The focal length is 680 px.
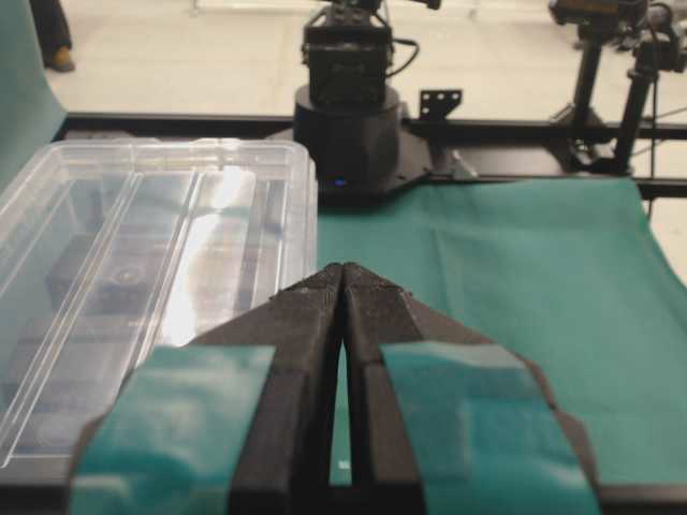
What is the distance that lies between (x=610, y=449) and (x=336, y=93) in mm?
461

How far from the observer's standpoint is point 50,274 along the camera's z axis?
1.433 feet

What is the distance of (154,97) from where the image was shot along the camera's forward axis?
10.134 ft

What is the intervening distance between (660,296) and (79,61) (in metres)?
3.41

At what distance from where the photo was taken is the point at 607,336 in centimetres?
58.3

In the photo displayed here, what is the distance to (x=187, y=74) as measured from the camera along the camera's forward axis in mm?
3354

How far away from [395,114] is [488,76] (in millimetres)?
2681

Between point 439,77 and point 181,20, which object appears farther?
point 181,20

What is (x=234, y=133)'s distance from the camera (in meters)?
0.90

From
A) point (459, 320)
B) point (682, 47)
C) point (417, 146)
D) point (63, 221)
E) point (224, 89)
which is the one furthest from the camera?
point (224, 89)

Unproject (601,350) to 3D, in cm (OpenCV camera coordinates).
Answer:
(22.5, 8.1, 56.8)

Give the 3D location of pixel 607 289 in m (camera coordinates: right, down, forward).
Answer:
(0.259, 0.034, 0.641)

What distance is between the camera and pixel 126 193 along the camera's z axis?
482 millimetres

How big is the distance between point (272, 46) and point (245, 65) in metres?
0.37

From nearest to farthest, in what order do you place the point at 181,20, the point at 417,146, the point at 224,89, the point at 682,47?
the point at 682,47 < the point at 417,146 < the point at 224,89 < the point at 181,20

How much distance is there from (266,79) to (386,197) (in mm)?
2689

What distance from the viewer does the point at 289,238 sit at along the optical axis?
40.5cm

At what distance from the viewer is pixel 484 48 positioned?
3649 millimetres

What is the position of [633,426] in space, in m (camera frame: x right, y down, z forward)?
(0.220, 0.126, 0.495)

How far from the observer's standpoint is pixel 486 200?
0.77 meters

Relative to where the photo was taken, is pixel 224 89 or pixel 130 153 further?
pixel 224 89

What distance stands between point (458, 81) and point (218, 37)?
1.47 metres

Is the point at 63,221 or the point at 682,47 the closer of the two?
the point at 63,221
